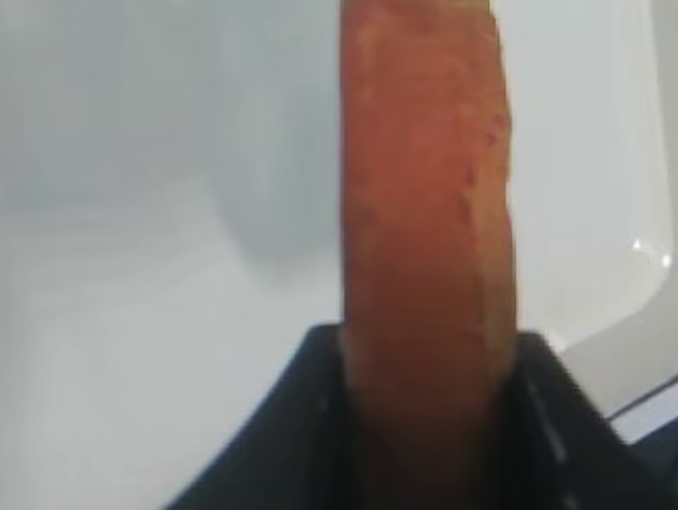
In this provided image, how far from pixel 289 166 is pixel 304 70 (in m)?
0.024

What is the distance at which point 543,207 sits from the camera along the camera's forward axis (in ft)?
0.924

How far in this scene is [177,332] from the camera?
0.801 ft

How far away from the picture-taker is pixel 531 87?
26.6 centimetres

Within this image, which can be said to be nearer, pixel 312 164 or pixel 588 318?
pixel 312 164

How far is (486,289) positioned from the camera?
94 mm

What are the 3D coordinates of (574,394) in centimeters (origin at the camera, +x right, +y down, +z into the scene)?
(2.3, 1.4, 9.9)

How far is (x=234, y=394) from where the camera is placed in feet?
0.840

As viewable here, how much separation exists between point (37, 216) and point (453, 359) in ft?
0.486

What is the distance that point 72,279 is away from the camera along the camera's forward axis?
0.229 m

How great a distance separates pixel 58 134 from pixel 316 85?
0.060m

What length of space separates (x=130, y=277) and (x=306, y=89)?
5.9 centimetres

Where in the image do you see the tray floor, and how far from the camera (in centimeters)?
(72, 101), 21.7 centimeters

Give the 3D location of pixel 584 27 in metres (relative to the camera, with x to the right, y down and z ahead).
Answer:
(0.068, -0.062, 0.267)

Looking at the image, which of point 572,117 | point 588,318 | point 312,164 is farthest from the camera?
point 588,318

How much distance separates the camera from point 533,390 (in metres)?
0.099

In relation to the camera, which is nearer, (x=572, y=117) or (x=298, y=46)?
(x=298, y=46)

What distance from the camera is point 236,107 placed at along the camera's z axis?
0.761 ft
